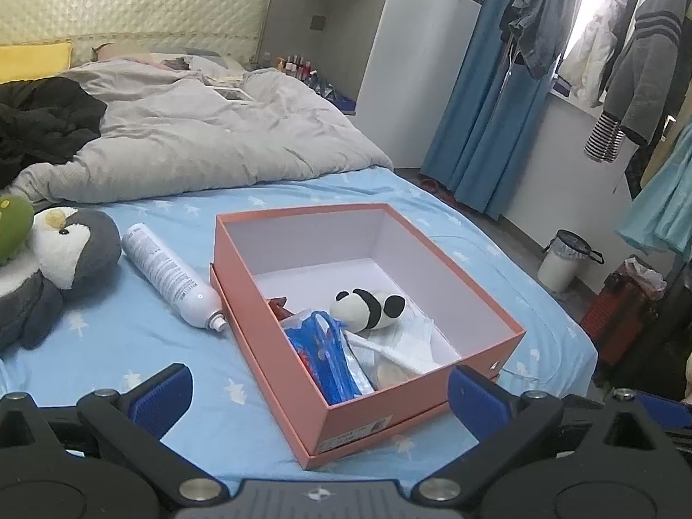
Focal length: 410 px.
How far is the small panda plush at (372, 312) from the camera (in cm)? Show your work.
True span ≈ 9.7 cm
Edge pixels: (331, 306), (397, 317)
Span in pixels = √((397 - 331)² + (317 - 306)²) = 67 px
Distance from the camera = focal length · true span / span in pixels = 410 · 9.7 / 67 = 59.4 cm
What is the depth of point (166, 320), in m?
0.531
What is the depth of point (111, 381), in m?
0.434
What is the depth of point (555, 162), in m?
2.038
